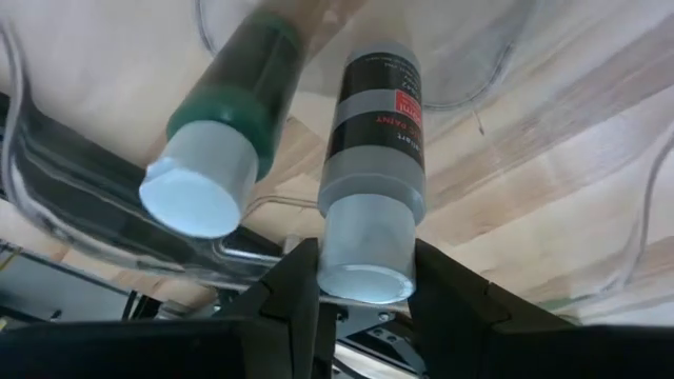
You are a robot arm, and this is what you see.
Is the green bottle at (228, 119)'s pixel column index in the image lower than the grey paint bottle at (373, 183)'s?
yes

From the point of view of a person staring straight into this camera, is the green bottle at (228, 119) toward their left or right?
right

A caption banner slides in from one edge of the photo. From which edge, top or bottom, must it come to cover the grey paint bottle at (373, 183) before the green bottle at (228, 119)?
bottom

